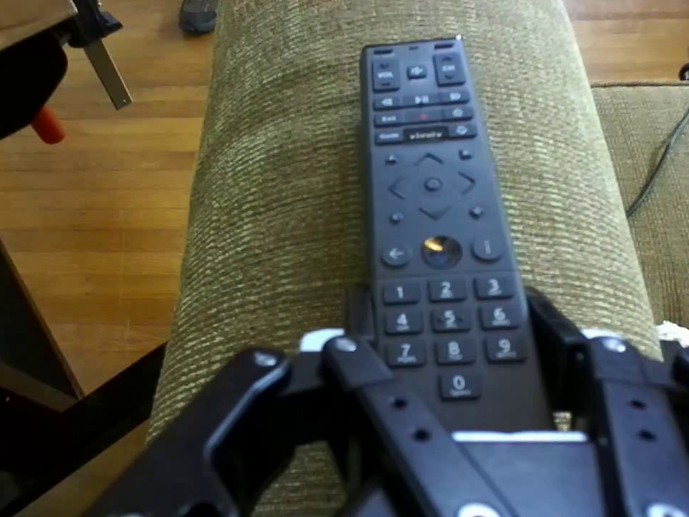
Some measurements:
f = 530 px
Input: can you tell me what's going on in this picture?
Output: a black gripper is reaching around a dark object with number buttons that's lying on the arm of a greenish couch, with a wood floor below.
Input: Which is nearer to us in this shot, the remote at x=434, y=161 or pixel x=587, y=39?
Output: The remote at x=434, y=161
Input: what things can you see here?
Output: a remote, a couch, a gripper, a wood floor, a cord
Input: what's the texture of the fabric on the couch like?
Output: ribbed and woven
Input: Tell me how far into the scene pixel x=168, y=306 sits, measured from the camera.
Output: 0.992 metres
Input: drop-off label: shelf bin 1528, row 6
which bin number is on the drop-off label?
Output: the label says bin 1528.
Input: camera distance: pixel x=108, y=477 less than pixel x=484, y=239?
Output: No
